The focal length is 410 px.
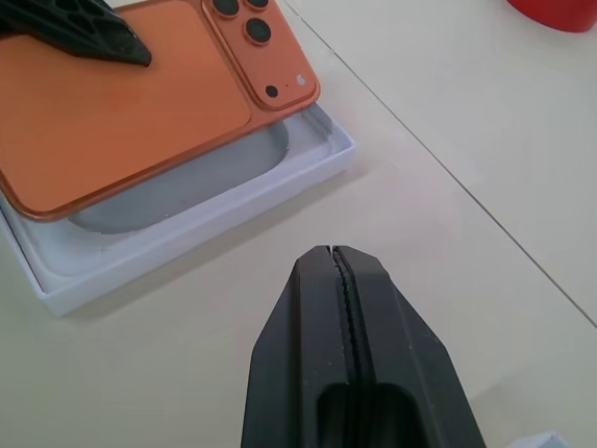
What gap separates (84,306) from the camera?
0.593 ft

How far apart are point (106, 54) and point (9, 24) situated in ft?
0.118

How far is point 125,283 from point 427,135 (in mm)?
220

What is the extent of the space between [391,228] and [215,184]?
0.103 m

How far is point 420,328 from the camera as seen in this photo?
0.227ft

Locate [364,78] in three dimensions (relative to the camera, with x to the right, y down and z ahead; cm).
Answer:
(5.1, -11.2, 32.0)

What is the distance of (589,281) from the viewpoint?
0.241m

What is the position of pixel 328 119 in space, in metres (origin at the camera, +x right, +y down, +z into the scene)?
(0.019, -0.066, 0.261)

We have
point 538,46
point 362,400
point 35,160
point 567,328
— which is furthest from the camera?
point 538,46

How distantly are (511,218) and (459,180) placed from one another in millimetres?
39

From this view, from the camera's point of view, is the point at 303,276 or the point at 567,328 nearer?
the point at 303,276

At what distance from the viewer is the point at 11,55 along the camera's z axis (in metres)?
0.164

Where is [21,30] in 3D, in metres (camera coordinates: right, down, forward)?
(-0.112, -0.078, 0.165)

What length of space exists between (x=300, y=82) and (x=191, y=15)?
0.209 ft

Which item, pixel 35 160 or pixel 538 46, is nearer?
pixel 35 160

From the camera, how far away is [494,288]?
227 millimetres

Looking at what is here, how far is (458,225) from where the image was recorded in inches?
9.82

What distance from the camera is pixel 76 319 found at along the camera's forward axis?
6.98 inches

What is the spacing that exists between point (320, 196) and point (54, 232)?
0.459 feet

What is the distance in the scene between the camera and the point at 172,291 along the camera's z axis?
193 mm

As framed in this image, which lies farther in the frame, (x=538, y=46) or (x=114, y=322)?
(x=538, y=46)

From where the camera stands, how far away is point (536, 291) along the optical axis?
23.1cm

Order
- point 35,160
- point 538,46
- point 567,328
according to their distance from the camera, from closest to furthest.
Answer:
1. point 35,160
2. point 567,328
3. point 538,46
